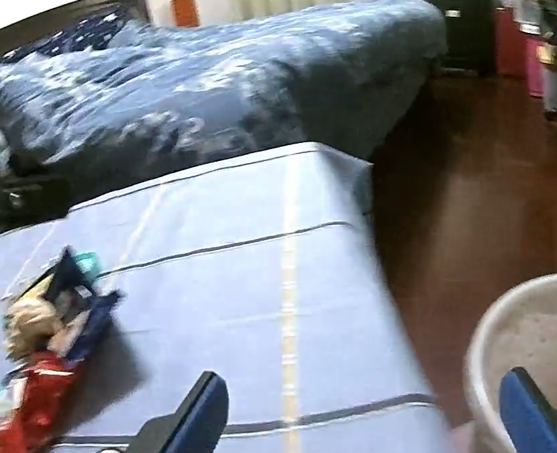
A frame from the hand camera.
Between point (436, 274) and point (49, 124), which is nearer the lens? point (49, 124)
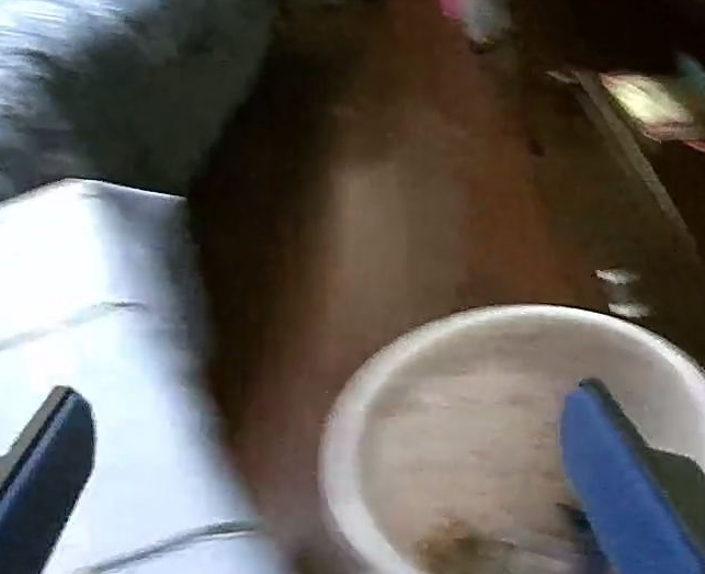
Between point (538, 366) and point (148, 91), which is nearer the lens? point (538, 366)
